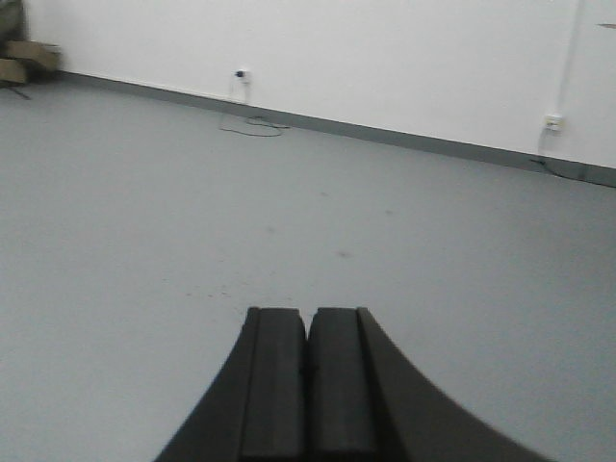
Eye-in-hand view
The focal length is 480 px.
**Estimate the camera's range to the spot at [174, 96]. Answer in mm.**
About 4034 millimeters

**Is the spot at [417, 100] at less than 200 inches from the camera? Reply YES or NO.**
YES

